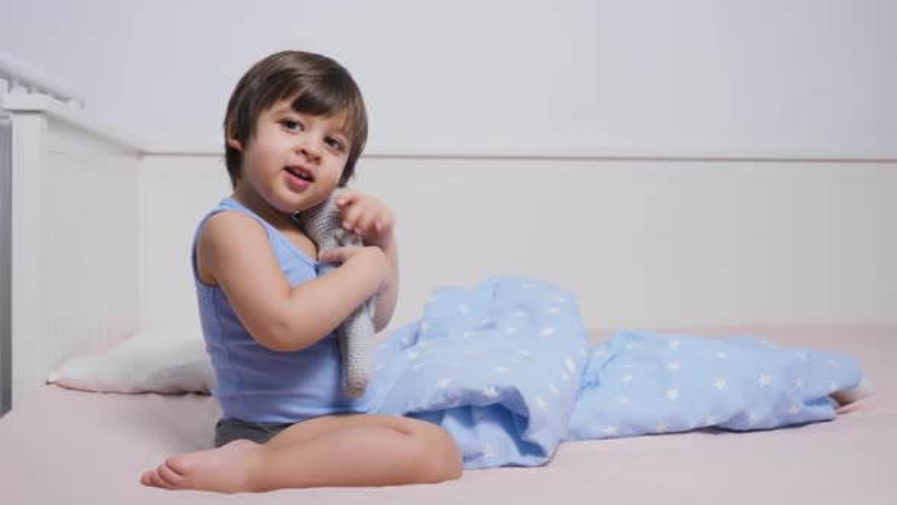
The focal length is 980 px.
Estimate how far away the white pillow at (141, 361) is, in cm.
124.2
